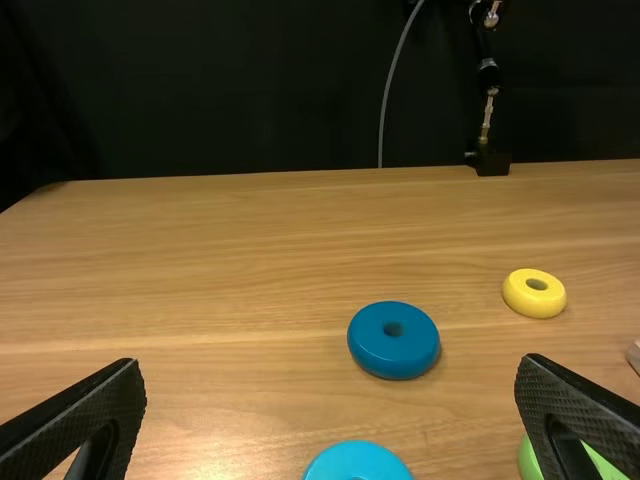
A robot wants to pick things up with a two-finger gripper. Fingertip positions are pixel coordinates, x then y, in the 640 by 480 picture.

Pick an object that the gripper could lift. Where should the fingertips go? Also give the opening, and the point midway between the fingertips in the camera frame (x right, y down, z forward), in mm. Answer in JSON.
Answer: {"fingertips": [[489, 286], [578, 314]], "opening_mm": 70, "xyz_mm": [176, 53, 329]}

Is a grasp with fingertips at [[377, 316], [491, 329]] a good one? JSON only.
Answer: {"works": false, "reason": "finger_hits_object"}

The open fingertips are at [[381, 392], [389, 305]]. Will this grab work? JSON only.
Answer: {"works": true}

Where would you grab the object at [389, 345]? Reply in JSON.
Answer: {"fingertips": [[334, 337], [453, 353]]}

